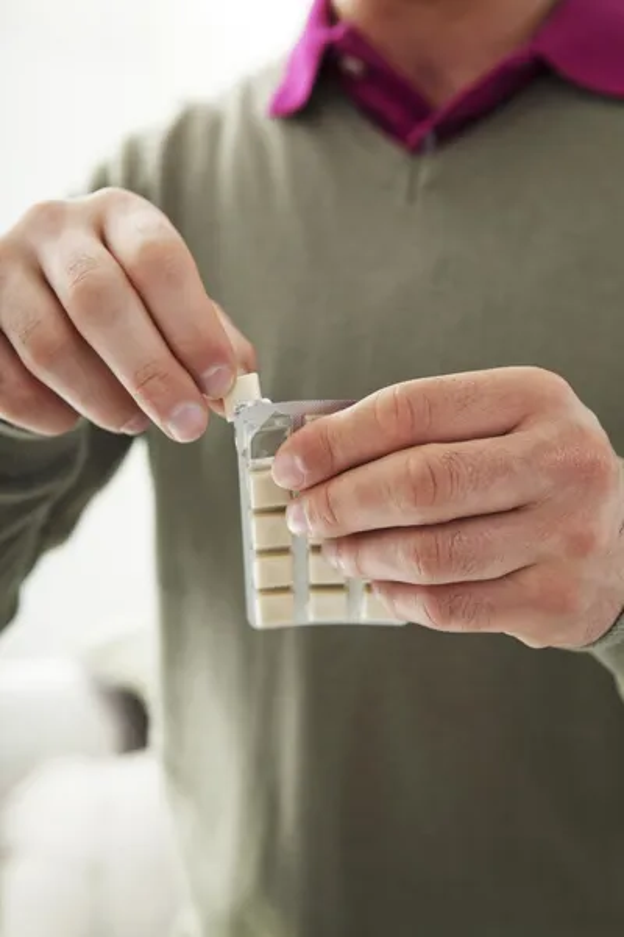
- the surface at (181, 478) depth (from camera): 63 centimeters
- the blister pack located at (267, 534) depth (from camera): 48 centimeters
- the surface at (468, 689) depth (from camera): 58 centimeters
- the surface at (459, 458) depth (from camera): 43 centimeters
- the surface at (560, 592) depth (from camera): 45 centimeters
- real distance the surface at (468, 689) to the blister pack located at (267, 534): 15 centimeters
